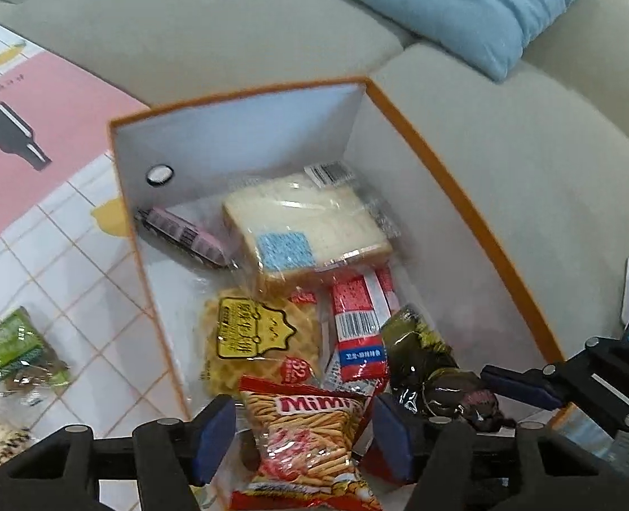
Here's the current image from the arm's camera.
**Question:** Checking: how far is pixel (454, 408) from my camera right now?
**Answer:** approx. 0.199 m

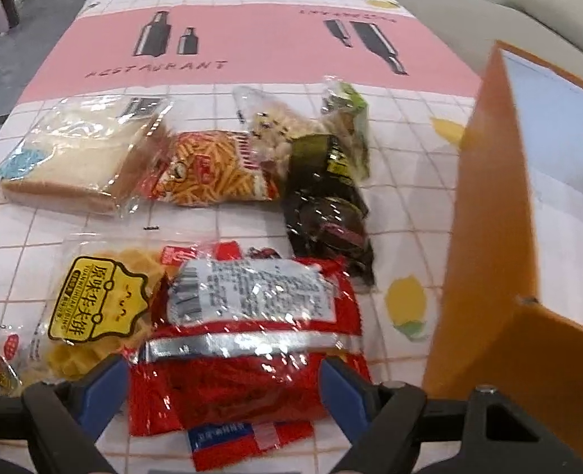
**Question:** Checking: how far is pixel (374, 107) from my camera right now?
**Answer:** approx. 0.412 m

